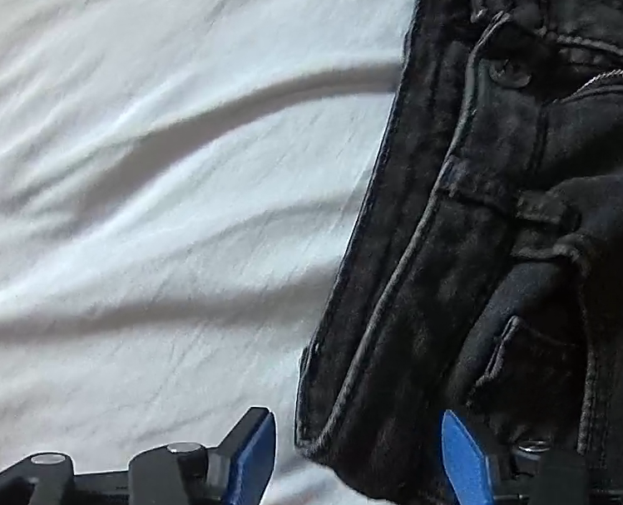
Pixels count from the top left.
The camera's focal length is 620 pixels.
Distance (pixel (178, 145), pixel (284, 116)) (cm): 4
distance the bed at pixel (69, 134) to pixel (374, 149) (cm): 14
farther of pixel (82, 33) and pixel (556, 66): pixel (82, 33)
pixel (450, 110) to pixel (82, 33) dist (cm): 19
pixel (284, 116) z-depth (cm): 25
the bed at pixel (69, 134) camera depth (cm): 26
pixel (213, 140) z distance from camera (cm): 25
